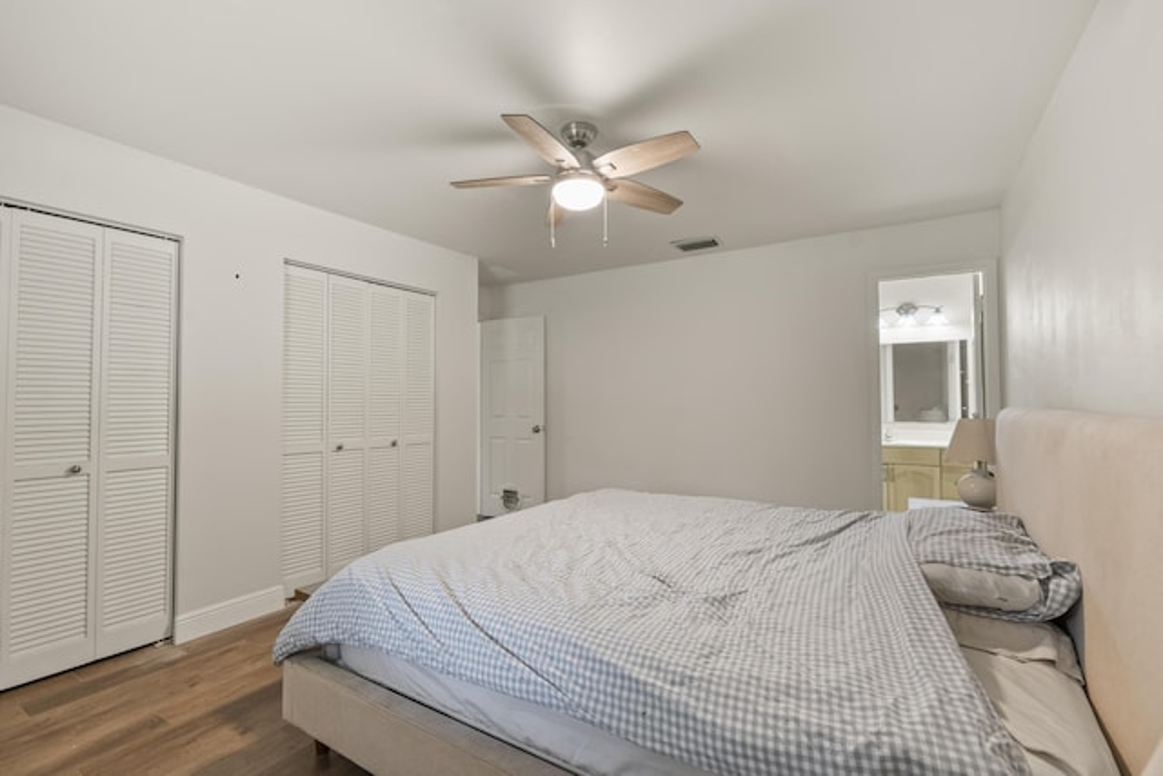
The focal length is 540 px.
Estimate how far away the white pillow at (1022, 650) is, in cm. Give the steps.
Opposite edges: (944, 615), (1077, 656)
Physical span ~ 36.1 cm
Apparent span = sqrt((1077 - 944)**2 + (656 - 615)**2) = 139 px
Distance = focal length * physical span / apparent span = 540 * 36.1 / 139 = 140.2 cm
